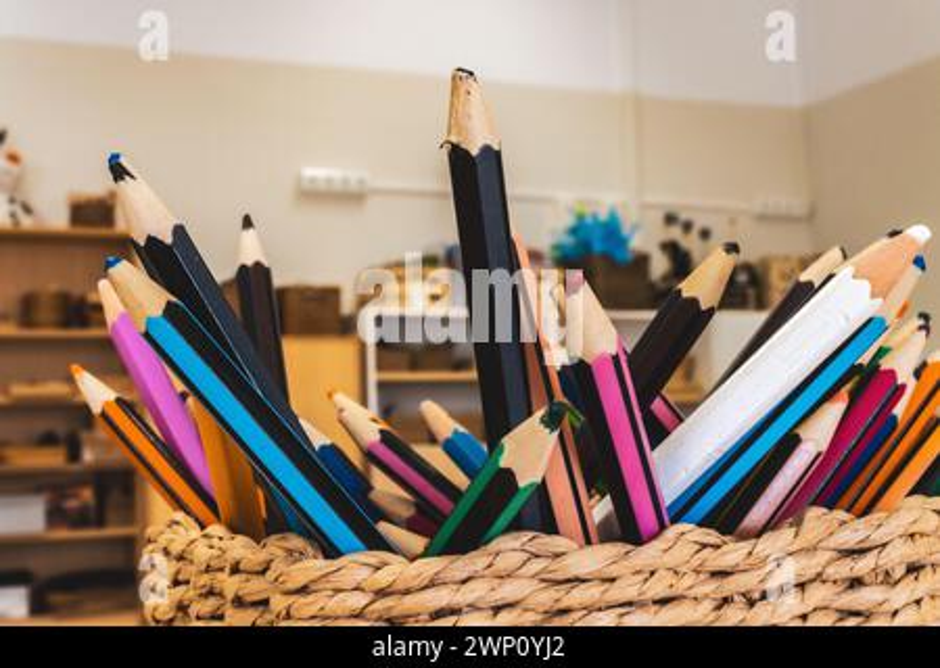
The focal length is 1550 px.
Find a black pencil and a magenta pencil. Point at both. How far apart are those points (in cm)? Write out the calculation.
Black pencil: pixel (487, 257), depth ≈ 30.7 cm
Magenta pencil: pixel (615, 416), depth ≈ 30.9 cm
Offset across the image ≈ 4.1 cm
Depth offset = 30.9 − 30.7 = 0.2 cm
Distance = √(offset across the image² + depth offset²) = √(4.1² + 0.2²) = 4.1 cm
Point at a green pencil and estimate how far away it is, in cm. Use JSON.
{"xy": [502, 483], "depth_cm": 29.9}
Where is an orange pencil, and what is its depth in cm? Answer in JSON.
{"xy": [145, 449], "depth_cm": 38.5}
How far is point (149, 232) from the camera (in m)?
0.32
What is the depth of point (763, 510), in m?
0.33
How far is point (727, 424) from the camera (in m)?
0.32
